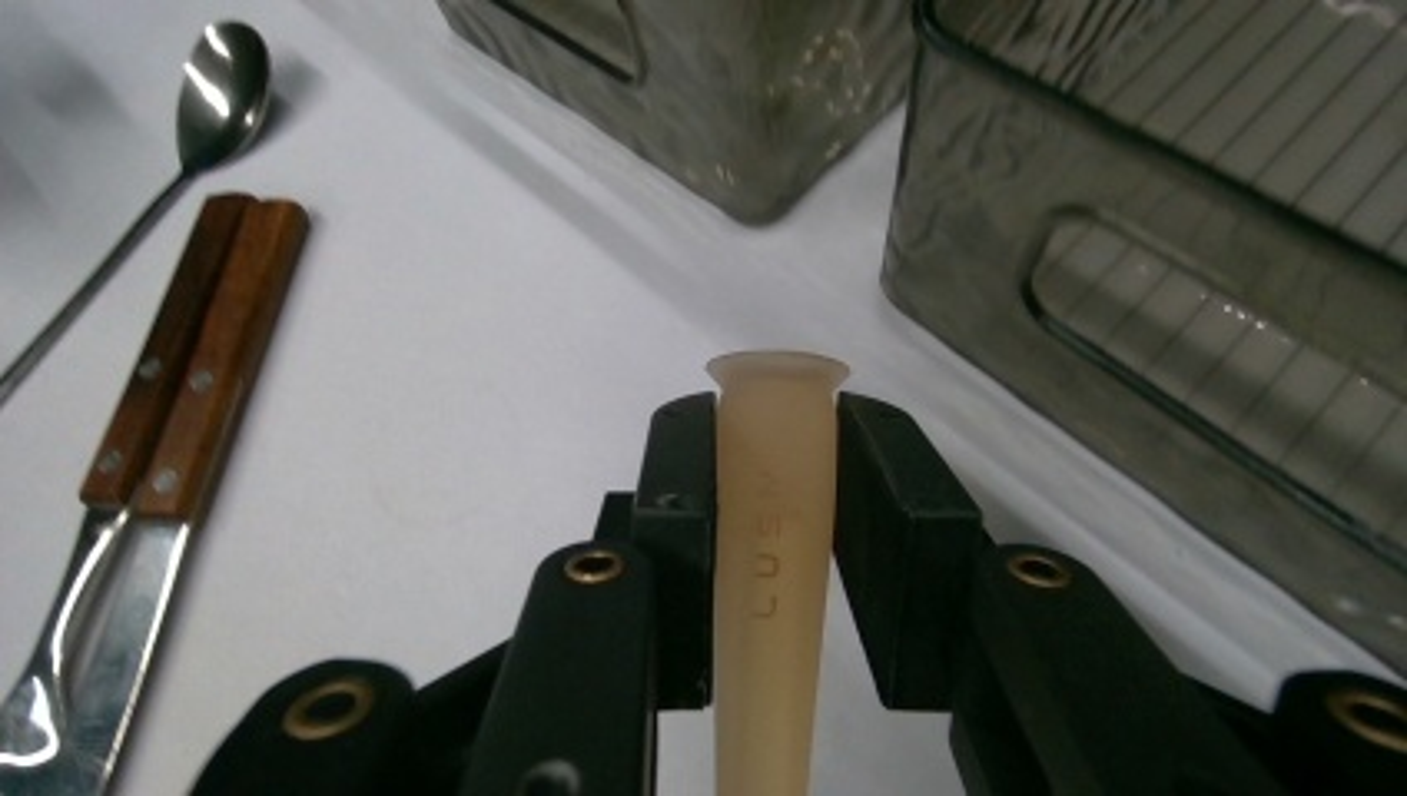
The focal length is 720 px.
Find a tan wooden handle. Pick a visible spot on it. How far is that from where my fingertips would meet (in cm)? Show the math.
Where the fingertips would meet: at (760, 440), depth ≈ 11.2 cm
Tan wooden handle: at (187, 459), depth ≈ 17.8 cm
Ahead = object depth - fingertip depth = 17.8 - 11.2 = 6.6 cm
Right of the fingertips ≈ -13.7 cm
Down from the fingertips ≈ 0.9 cm
Distance = √(ahead² + right² + down²) = √(6.6² + (-13.7)² + 0.9²) = 15.2 cm
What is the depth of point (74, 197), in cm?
24.4
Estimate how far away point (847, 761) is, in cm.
13.6
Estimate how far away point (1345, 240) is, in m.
0.084
